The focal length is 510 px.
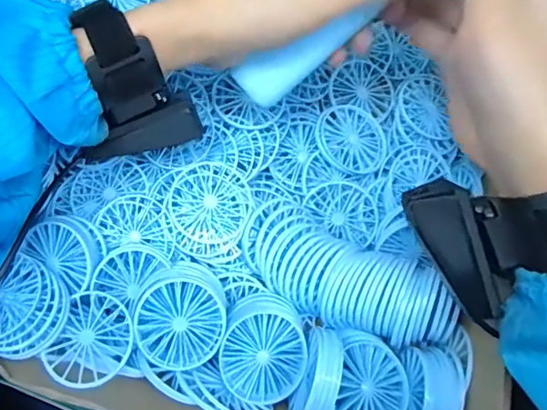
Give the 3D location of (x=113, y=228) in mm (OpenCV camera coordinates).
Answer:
(-103, 14, 312)

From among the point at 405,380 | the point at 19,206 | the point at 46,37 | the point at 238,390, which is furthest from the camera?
the point at 405,380

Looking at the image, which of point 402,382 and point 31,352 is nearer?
point 31,352

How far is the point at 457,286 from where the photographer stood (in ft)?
0.965

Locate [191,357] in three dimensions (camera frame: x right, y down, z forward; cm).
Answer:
(-4.9, 8.4, 29.4)

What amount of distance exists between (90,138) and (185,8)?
8.4 cm

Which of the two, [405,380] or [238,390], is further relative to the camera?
[405,380]

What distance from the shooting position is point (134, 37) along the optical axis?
23.8cm

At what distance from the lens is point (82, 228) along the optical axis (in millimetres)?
300

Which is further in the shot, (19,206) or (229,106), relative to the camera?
(229,106)

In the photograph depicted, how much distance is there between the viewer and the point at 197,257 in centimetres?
32.2

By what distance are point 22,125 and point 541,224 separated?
9.53 inches

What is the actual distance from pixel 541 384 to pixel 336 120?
19.1 centimetres

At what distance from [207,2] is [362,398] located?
0.241 m

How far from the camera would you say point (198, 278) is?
0.296m

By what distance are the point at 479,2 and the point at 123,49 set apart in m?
0.166

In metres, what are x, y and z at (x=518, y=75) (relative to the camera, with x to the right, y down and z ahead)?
(0.106, -0.060, 0.246)

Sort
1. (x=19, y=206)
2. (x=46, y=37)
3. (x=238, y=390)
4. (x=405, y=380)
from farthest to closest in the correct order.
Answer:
(x=405, y=380) → (x=238, y=390) → (x=19, y=206) → (x=46, y=37)

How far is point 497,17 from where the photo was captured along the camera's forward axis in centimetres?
24.0

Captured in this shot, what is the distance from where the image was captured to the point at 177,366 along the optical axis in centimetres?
29.1

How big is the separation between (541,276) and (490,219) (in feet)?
0.106

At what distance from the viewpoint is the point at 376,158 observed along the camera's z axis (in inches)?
14.79

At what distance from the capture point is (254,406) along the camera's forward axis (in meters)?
0.301
